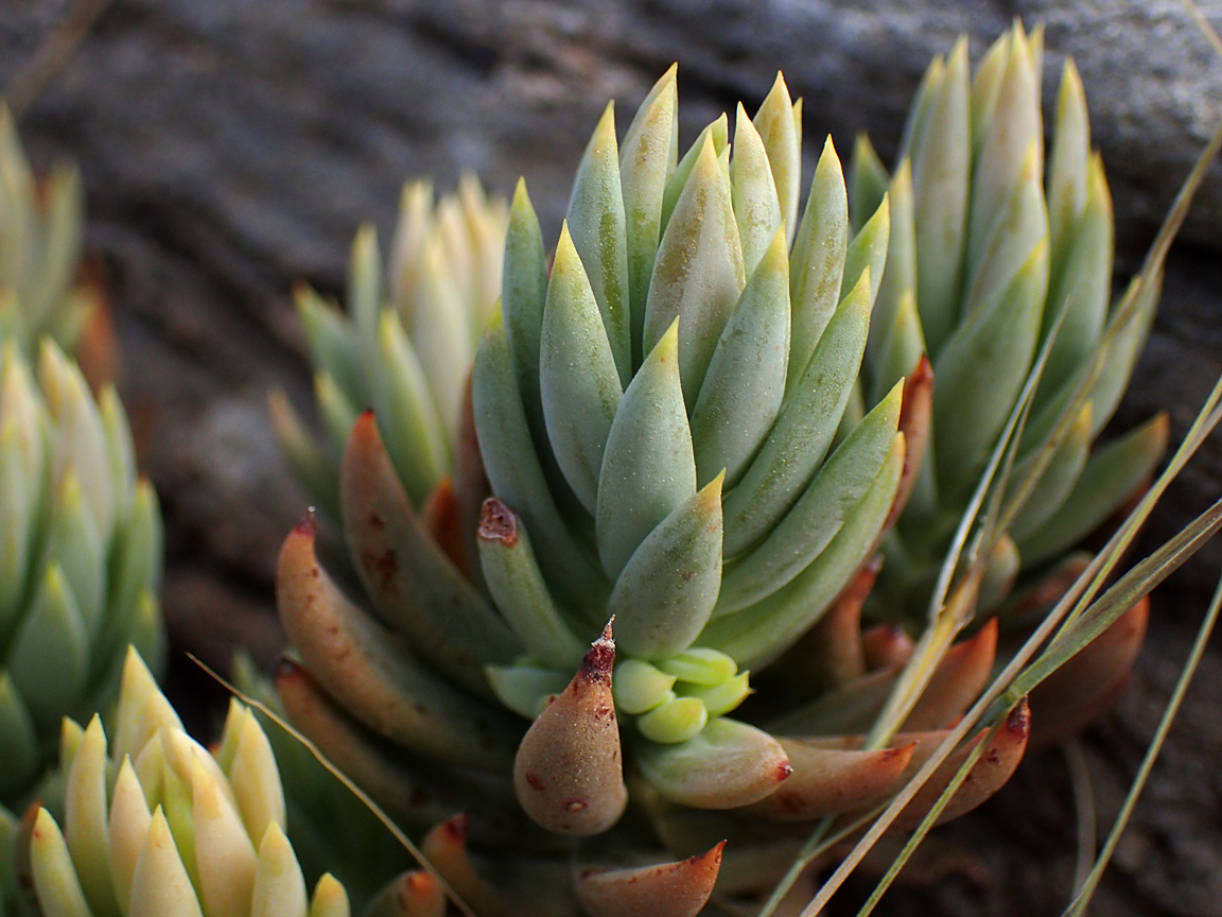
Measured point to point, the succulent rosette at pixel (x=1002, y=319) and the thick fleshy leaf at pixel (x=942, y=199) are 1.1 centimetres apart.
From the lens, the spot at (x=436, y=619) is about 10.2 centimetres away.
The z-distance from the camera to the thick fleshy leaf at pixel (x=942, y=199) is 10.9 centimetres.
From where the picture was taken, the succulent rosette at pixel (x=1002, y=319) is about 10.3 centimetres away.
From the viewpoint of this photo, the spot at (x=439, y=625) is 10.2 centimetres away.
